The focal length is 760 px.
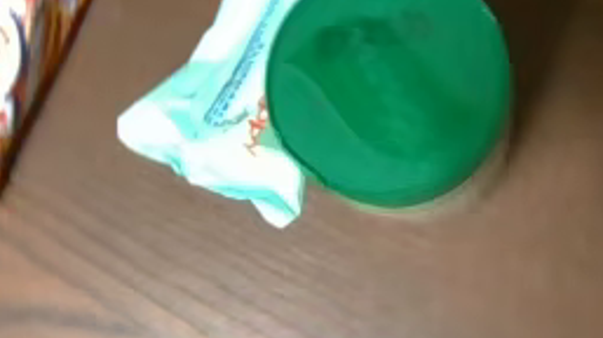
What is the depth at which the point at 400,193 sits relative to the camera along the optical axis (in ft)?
0.638

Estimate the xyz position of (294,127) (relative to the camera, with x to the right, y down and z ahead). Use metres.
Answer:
(-0.001, -0.010, 0.203)

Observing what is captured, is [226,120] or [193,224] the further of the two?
[193,224]

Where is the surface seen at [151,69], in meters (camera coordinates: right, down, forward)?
(-0.059, -0.038, 0.313)

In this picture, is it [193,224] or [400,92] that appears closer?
[400,92]

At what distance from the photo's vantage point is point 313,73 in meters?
0.203

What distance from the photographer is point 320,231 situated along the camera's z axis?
0.287 m

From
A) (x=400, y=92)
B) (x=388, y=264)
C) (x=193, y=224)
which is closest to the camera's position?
(x=400, y=92)

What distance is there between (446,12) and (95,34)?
0.571ft

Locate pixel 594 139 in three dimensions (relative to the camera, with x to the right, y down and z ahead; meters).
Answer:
(0.103, -0.010, 0.263)

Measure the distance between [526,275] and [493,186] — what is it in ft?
0.111

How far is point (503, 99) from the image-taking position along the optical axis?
0.191 metres

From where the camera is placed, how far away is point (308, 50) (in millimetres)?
204

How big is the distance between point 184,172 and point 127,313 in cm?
7.0

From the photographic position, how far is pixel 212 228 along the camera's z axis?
11.75 inches

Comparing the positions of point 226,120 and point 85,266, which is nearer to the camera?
point 226,120

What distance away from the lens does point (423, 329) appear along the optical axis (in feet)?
0.891

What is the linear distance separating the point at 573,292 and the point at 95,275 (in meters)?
0.185

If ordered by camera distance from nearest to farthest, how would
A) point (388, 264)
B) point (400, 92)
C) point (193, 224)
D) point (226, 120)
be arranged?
point (400, 92), point (226, 120), point (388, 264), point (193, 224)

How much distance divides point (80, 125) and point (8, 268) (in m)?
0.067

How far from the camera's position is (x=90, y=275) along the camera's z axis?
0.310 metres

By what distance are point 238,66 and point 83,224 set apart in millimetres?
102

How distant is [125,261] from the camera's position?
1.006 ft
